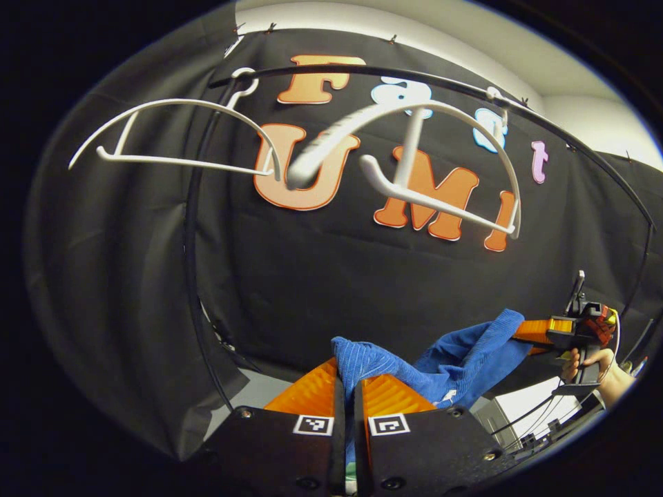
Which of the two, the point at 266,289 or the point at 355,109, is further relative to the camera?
the point at 266,289

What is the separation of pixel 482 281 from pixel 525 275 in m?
0.256

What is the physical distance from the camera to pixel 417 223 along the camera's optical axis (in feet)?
2.303

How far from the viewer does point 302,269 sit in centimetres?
77.4

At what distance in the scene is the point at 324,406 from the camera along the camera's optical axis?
0.242 feet

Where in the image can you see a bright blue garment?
(462, 359)

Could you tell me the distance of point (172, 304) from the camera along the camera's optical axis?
630 millimetres

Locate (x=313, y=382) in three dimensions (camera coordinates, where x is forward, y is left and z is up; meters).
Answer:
(0.097, 0.011, -0.081)

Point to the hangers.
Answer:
(409, 148)

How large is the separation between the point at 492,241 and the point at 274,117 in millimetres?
924

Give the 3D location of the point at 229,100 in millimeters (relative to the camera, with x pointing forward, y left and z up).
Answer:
(217, 149, 234)

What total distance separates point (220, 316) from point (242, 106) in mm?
972

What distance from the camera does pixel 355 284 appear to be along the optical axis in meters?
0.787

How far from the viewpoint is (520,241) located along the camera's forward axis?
664 millimetres

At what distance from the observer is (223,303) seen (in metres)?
0.865

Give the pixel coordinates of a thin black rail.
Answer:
(531, 110)

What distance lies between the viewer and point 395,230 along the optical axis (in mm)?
718

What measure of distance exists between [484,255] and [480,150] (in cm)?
47.3

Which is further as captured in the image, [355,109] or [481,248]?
[481,248]
